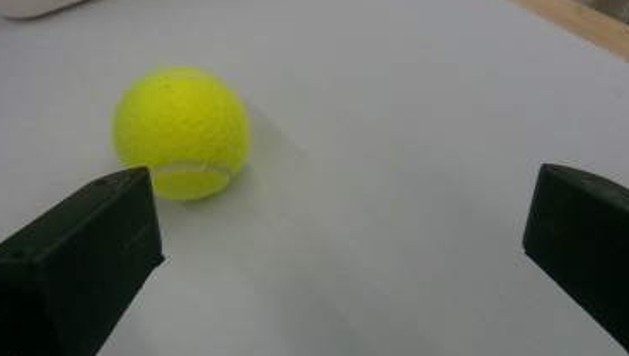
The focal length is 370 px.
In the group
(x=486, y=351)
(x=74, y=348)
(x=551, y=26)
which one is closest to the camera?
(x=74, y=348)

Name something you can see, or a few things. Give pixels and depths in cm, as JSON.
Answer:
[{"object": "ball", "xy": [181, 133], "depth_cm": 16.2}]

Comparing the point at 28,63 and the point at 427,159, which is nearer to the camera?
the point at 427,159

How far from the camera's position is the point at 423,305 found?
0.177 meters

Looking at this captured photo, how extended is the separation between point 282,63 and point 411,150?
0.116 metres

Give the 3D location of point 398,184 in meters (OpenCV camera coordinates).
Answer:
(0.049, 0.004, 0.218)

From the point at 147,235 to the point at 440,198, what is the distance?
17.1 cm

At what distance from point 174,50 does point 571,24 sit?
0.333 meters

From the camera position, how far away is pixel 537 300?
7.11 inches

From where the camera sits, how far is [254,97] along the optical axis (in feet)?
0.835

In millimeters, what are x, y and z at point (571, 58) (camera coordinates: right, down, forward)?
(205, -95, 294)

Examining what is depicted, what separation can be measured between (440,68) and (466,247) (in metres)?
0.147

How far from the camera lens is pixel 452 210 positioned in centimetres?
21.0

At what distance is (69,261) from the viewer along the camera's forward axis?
0.060 metres

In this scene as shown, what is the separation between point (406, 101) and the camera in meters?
0.259

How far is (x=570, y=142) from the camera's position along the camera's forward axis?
0.799ft

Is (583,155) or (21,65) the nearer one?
(583,155)

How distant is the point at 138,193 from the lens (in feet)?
0.267
